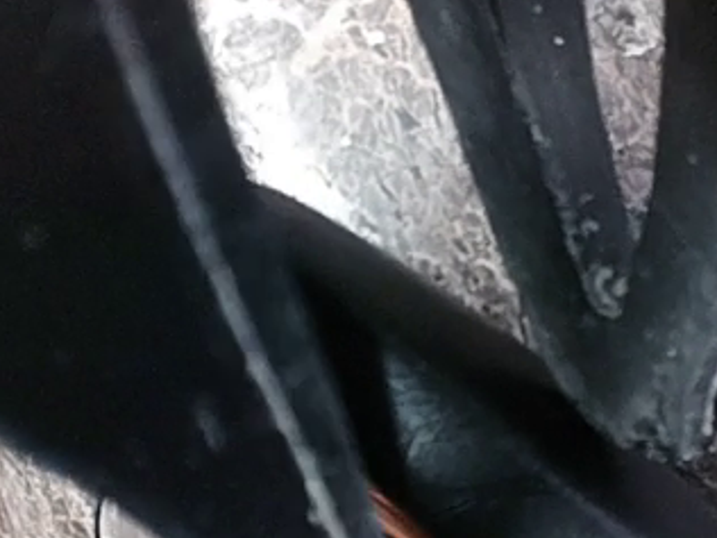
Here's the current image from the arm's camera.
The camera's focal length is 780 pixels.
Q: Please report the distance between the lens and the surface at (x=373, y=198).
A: 142 millimeters
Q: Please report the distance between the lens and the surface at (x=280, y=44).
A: 151 millimeters
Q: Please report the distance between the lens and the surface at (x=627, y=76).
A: 129 millimeters
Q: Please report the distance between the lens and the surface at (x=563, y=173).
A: 65 millimeters
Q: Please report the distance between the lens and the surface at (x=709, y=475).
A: 120 millimeters
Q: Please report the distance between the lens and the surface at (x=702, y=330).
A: 48 millimeters
